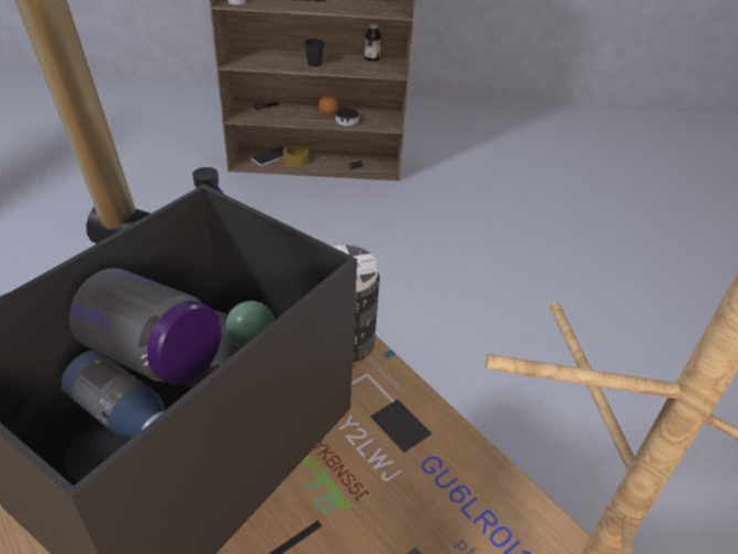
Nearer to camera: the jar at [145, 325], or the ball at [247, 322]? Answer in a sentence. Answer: The jar is closest.
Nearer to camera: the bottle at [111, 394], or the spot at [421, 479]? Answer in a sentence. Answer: The bottle at [111, 394] is closest.
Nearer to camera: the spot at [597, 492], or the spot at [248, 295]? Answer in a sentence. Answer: The spot at [248, 295] is closest.
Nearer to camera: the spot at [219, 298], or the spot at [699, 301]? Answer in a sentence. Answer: The spot at [219, 298] is closest.
